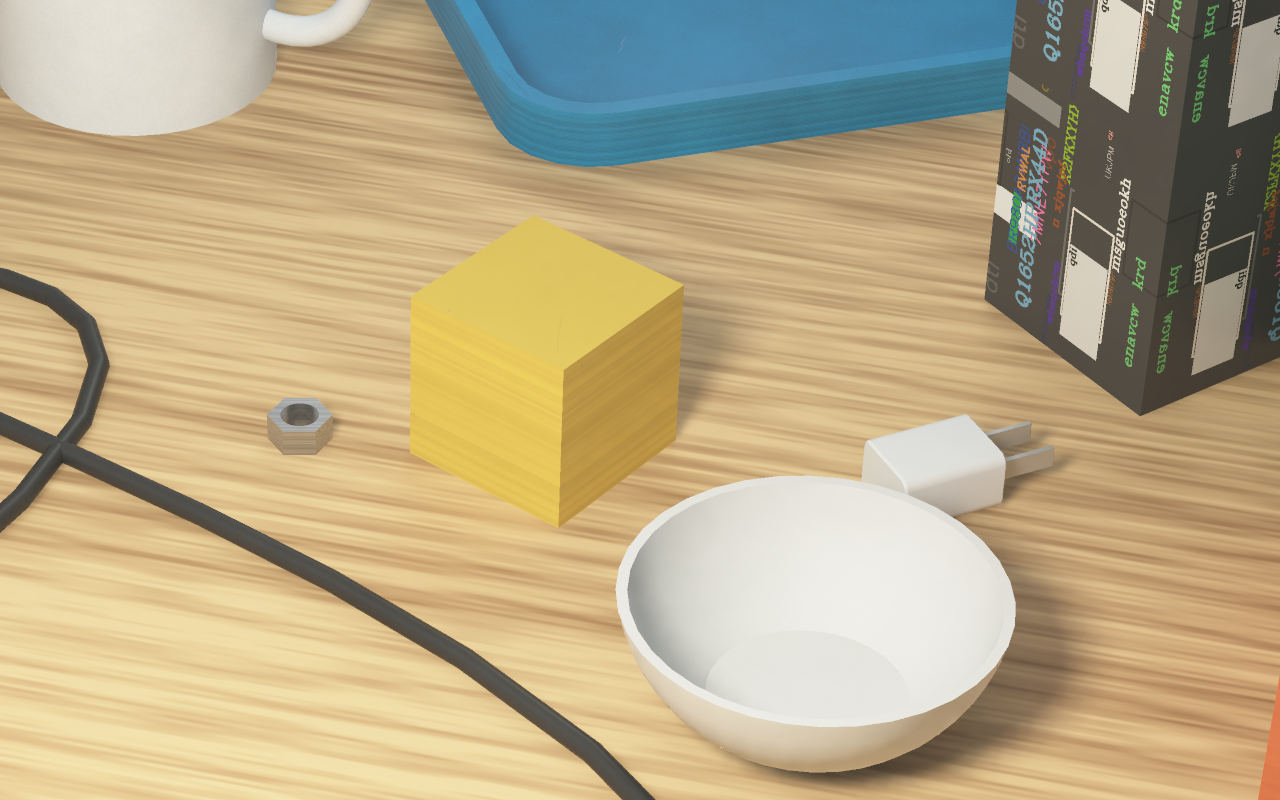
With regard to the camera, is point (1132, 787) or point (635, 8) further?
point (635, 8)

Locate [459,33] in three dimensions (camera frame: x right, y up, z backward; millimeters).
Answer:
(-59, 120, -1288)

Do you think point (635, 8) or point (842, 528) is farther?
point (635, 8)

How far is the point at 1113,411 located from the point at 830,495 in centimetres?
13.1

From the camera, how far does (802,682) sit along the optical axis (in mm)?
1037

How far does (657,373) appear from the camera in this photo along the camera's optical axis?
1.104 meters

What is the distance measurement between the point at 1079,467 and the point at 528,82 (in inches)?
10.02

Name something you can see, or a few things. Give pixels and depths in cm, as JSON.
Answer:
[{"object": "bowl", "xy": [814, 619], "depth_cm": 105.5}, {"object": "block", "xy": [545, 369], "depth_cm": 106.6}]

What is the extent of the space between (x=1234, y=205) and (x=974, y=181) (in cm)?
14.2

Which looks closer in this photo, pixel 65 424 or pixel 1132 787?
pixel 1132 787

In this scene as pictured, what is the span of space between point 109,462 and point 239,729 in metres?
0.114

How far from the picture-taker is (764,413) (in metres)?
1.141

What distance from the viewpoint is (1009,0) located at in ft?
4.377

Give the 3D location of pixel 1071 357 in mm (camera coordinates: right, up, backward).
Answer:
(128, 13, -1164)

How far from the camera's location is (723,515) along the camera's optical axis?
105.0cm

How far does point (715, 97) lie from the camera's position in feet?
4.081

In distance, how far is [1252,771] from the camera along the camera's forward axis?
102.1cm

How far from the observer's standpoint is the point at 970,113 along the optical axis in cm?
127.9
